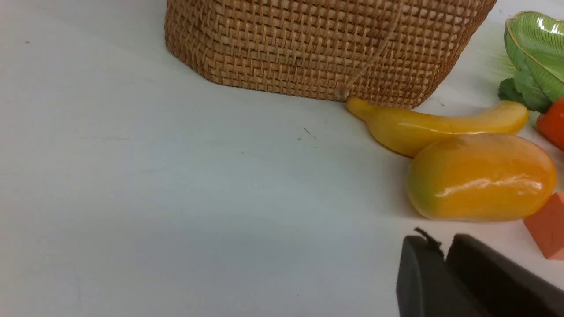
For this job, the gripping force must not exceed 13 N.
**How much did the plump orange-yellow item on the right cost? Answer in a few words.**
Can't tell from the photo.

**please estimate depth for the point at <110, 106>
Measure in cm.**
From where the picture was taken, the point at <110, 106> is about 26.8 cm away.

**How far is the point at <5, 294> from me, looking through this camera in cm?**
The point at <5, 294> appears at a camera distance of 17.0 cm.

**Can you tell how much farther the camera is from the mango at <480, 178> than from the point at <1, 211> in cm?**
Along the depth axis, the mango at <480, 178> lies beyond the point at <1, 211> by 5.0 cm.

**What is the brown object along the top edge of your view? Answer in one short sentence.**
It looks like a woven wicker basket.

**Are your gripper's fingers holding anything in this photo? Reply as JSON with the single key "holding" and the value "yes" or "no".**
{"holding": "no"}

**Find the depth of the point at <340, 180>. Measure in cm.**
The point at <340, 180> lies at roughly 28.9 cm from the camera.

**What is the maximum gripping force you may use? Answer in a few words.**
13 N

